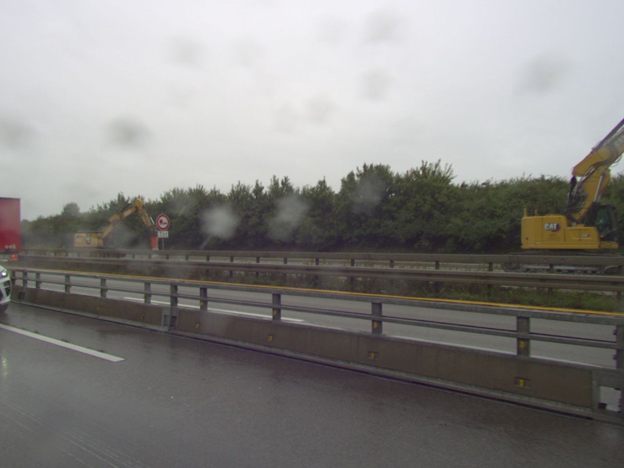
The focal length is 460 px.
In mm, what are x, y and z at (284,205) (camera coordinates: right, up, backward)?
(-2840, 2913, -48301)

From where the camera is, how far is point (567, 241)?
22.1m

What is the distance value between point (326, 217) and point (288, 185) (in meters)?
7.76

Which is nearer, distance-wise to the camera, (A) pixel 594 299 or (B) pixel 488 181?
(A) pixel 594 299

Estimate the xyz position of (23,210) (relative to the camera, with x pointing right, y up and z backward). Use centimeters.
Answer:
(-1602, 128, -2441)

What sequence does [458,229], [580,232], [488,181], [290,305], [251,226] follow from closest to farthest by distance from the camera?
[290,305] < [580,232] < [458,229] < [488,181] < [251,226]

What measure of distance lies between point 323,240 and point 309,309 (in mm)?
33579

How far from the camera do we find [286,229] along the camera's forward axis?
152 ft

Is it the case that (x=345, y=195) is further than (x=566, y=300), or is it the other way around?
(x=345, y=195)

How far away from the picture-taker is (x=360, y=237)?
43135 millimetres

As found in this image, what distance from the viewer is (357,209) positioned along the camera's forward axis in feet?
135

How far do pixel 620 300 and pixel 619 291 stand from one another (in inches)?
13.1

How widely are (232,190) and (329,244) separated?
14.8 m

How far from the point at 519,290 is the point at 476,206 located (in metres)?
25.9

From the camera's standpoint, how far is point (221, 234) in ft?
170

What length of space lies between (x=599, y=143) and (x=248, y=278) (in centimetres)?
1736

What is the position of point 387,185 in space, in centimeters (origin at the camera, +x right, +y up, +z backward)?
(657, 417, -4179)

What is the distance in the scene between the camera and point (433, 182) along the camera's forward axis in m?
38.8

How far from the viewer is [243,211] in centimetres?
5075

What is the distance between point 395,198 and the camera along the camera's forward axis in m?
41.2

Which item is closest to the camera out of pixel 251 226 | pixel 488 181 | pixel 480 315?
pixel 480 315

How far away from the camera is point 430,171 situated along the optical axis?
4068cm
